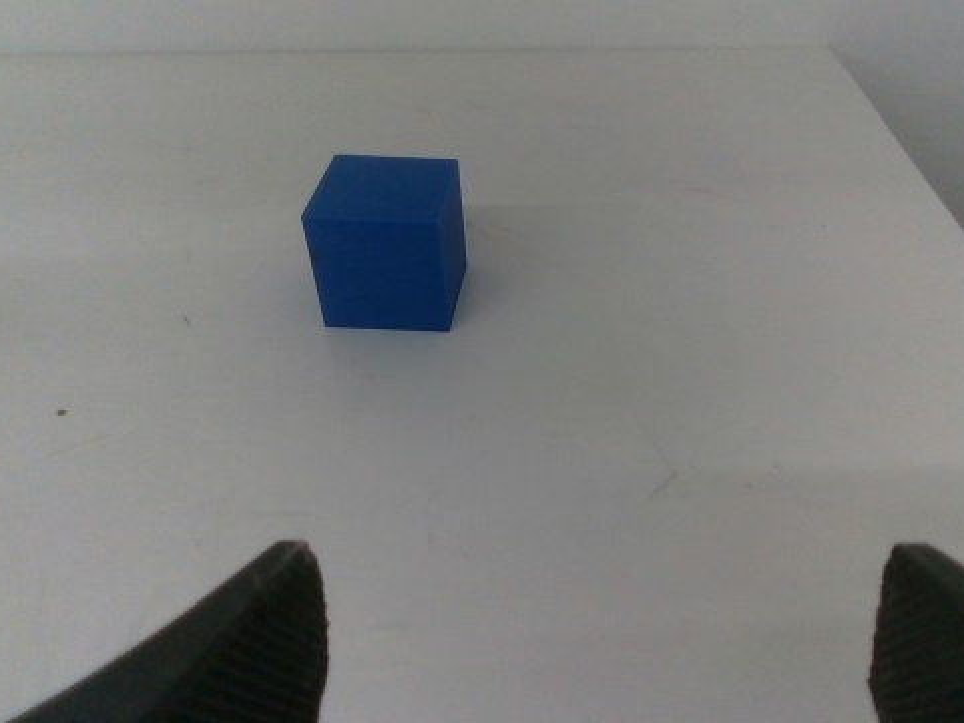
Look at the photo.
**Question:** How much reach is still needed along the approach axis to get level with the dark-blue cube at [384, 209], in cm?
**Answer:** Approximately 23.8cm.

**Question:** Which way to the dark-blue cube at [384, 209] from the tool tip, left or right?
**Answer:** Left.

